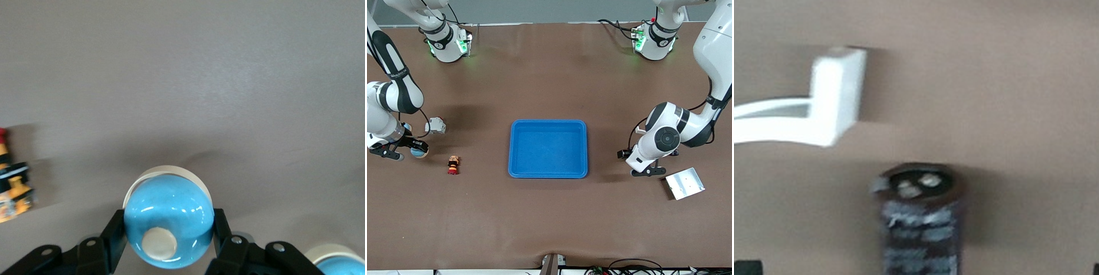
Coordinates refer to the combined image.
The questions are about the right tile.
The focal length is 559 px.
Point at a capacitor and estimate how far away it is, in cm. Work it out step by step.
Pixel: (920, 267)
Opposite edges: (882, 268), (961, 268)
Apparent size = 961 − 882 = 79 px
Real size ≈ 2.4 cm
Distance = focal length × real size / apparent size = 559 × 2.4 / 79 = 17.0 cm
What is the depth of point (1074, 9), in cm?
17.2
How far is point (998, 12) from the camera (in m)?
0.17
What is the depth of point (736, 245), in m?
0.20
